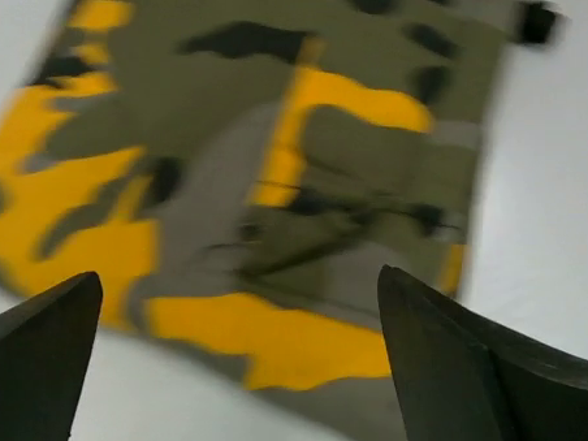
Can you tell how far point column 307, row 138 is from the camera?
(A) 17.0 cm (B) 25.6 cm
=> B
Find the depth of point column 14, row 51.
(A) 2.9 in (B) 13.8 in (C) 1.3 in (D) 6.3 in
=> B
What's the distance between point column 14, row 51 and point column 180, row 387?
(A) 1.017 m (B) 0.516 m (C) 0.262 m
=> C
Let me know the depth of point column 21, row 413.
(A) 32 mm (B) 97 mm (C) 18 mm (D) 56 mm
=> B
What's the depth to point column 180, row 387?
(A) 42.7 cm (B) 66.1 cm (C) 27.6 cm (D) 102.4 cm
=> C
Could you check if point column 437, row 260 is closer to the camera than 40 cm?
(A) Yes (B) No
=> A
